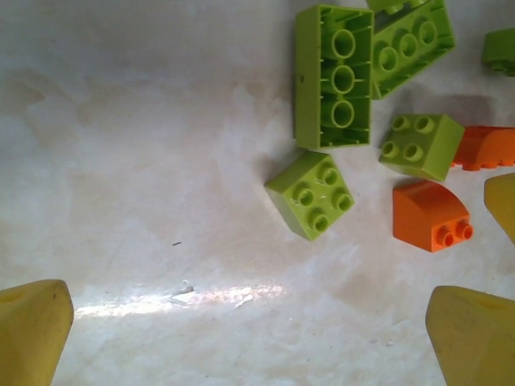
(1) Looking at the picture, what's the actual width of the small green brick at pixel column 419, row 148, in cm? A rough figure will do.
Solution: 4 centimeters
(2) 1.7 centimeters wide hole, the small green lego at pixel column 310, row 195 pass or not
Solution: Nope
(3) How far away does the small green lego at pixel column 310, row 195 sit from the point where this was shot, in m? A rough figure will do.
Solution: 0.17 meters
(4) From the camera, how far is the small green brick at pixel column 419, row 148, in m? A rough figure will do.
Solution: 0.19 meters
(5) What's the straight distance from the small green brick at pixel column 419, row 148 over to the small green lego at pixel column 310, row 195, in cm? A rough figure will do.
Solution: 7 centimeters
